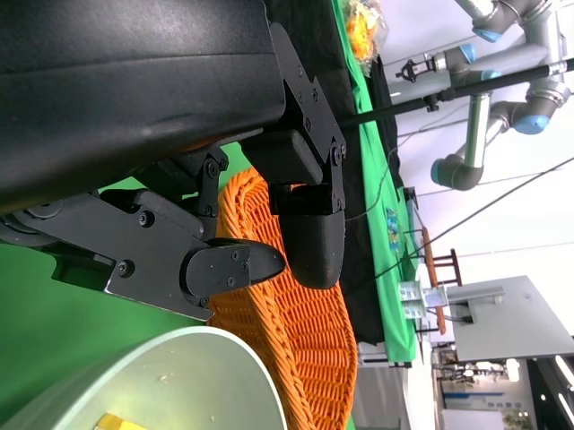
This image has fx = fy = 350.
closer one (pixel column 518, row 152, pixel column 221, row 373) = pixel column 221, row 373
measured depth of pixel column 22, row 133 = 4.8 cm
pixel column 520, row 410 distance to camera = 486.5 cm
